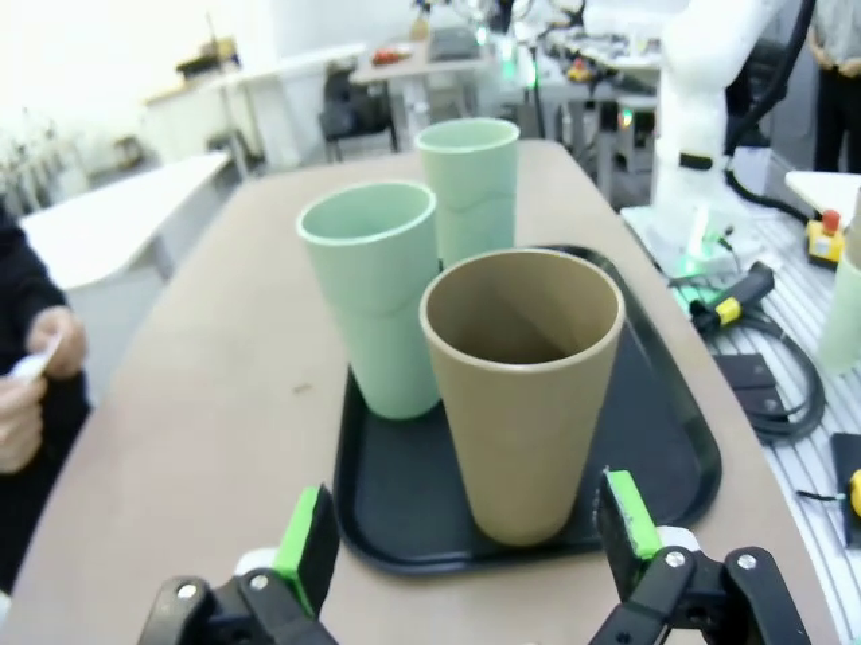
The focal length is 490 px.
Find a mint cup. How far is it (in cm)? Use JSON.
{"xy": [374, 278], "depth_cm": 28.2}
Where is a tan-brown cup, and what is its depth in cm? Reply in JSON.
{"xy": [521, 323], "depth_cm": 25.8}
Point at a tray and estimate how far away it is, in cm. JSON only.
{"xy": [401, 511], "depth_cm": 30.9}
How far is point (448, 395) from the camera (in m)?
0.21
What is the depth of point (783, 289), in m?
0.65
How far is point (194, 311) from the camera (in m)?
0.54
